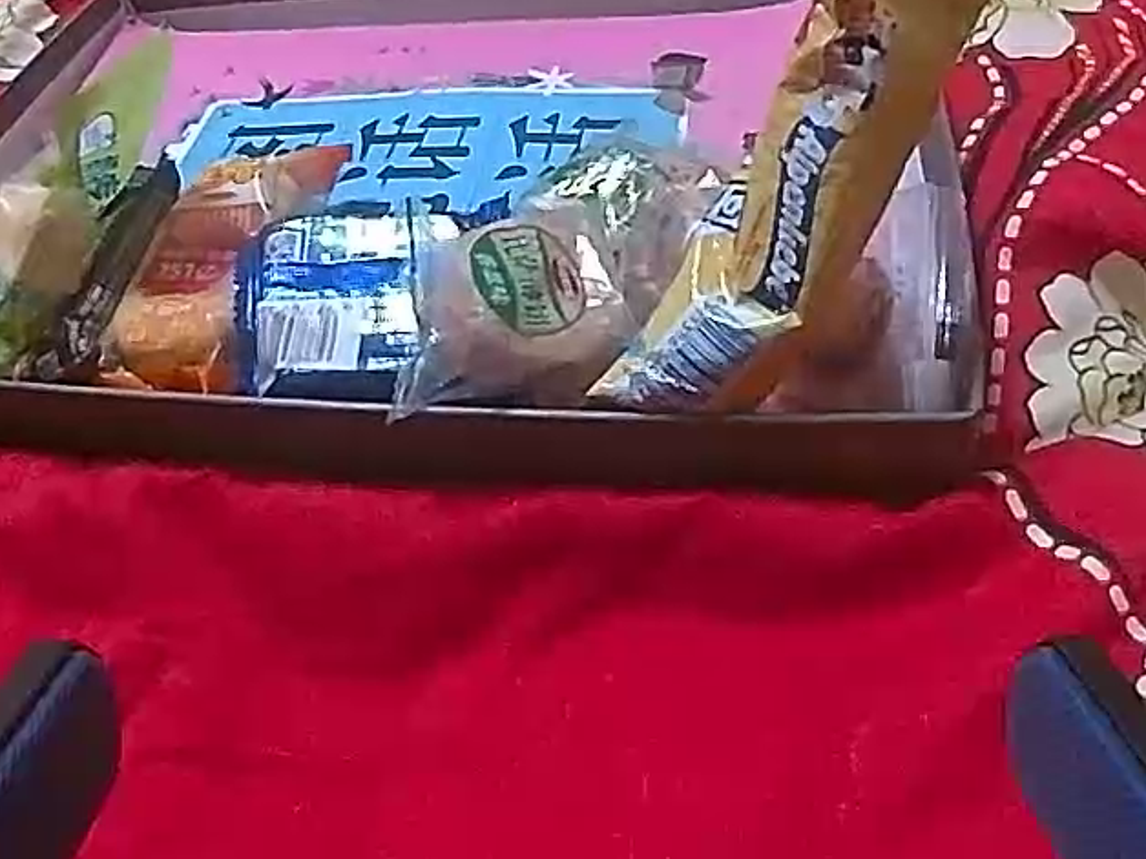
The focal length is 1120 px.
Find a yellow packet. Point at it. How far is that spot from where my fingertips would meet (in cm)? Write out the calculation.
Where the fingertips would meet: at (581, 636), depth ≈ 12.9 cm
Yellow packet: at (893, 10), depth ≈ 18.4 cm
Forward = object depth - fingertip depth = 18.4 - 12.9 = 5.5 cm
Right of the fingertips ≈ 5.5 cm
Down from the fingertips ≈ -9.2 cm
Total distance = sqrt(forward^2 + right^2 + down^2) = sqrt(5.5^2 + 5.5^2 + (-9.2)^2) = 12.0 cm
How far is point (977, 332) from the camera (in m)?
0.223
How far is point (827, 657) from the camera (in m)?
0.206
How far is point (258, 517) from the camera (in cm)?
23.4
